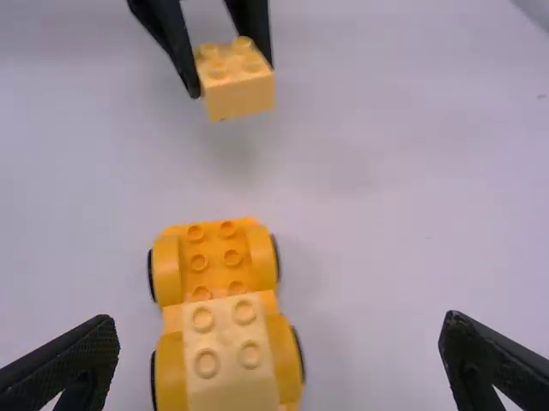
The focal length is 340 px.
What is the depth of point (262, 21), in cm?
15.7
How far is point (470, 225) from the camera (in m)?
0.218
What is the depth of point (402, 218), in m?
0.215
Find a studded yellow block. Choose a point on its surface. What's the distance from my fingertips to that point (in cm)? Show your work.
Where the fingertips would meet: at (277, 332), depth ≈ 9.5 cm
Studded yellow block: at (235, 73), depth ≈ 14.5 cm
Ahead = object depth − fingertip depth = 14.5 − 9.5 = 5.0 cm
Right of the fingertips ≈ -1.8 cm
Down from the fingertips ≈ -9.4 cm
Total distance = √(ahead² + right² + down²) = √(5.0² + (-1.8)² + (-9.4)²) = 10.8 cm
